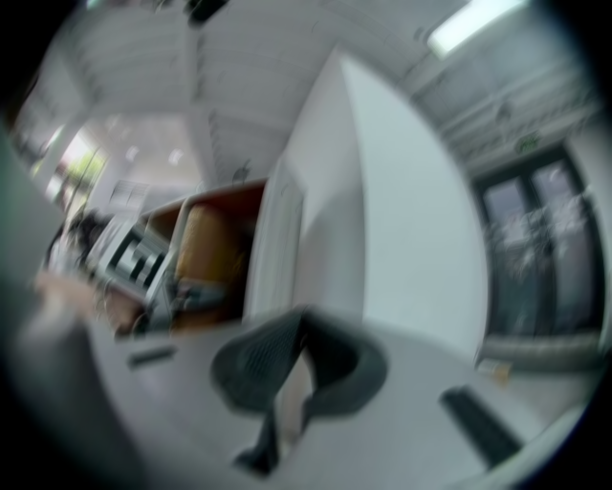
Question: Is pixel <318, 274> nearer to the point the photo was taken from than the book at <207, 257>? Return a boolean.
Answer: False

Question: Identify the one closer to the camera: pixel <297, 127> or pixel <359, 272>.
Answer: The nearer one is pixel <359, 272>.

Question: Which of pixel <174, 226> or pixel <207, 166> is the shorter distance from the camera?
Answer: Looks like pixel <174, 226>.

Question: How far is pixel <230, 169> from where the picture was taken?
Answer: I'd say 2.426 metres.

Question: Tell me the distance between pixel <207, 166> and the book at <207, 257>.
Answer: About 2.783 metres, straight-line.

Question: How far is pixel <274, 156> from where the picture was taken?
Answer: 2.104 metres, roughly.

